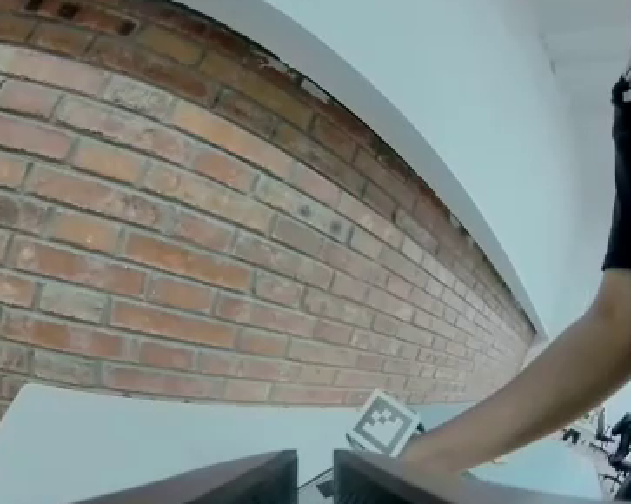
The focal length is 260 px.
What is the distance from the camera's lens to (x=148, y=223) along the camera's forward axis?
0.401m

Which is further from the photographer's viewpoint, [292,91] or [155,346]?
[292,91]

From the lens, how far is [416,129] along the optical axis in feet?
1.698

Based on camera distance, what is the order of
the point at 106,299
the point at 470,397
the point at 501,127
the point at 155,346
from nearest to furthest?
the point at 106,299 → the point at 155,346 → the point at 501,127 → the point at 470,397

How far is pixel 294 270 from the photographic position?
0.553m

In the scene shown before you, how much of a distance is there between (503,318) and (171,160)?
1.696 metres

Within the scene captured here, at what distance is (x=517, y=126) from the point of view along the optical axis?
81.8 centimetres

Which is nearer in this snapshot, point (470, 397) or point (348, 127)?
point (348, 127)

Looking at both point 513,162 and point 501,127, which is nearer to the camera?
point 501,127

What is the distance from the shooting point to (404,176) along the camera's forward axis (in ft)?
2.325

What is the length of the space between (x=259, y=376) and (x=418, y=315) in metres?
0.555

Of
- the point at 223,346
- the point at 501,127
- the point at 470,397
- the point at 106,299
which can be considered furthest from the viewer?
the point at 470,397

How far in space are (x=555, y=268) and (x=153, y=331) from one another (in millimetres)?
2198

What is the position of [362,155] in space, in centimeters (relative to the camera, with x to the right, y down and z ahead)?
(10.8, -23.1, 62.7)

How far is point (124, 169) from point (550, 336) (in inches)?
117.52

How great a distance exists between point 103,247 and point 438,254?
0.884 meters

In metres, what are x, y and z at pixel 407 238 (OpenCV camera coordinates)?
(0.261, -0.044, 0.740)

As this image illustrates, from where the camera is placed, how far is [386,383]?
768mm

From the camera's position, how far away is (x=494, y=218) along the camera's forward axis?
2.468 feet

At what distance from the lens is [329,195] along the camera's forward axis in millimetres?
587

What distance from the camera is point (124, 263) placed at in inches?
14.96

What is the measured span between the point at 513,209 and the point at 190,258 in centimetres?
102.7

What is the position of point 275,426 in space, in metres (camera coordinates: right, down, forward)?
(-0.087, 0.360, 0.459)
